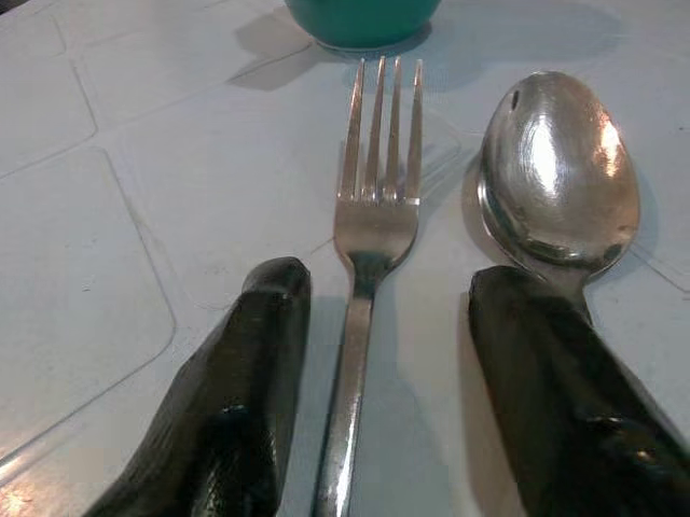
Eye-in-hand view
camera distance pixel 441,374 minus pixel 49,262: -0.032 meters
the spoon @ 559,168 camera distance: 0.111 meters
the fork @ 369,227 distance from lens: 0.124 meters
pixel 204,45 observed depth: 0.230 meters
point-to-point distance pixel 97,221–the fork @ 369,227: 0.086 meters
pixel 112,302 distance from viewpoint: 0.115 meters
